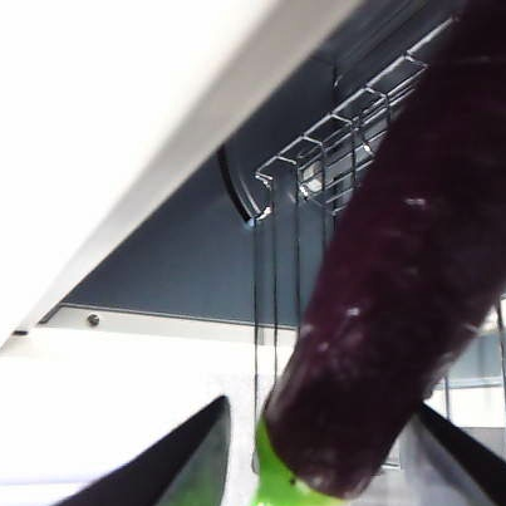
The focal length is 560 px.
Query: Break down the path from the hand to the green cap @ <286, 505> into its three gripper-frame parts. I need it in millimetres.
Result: 7 left / 10 down / 21 back
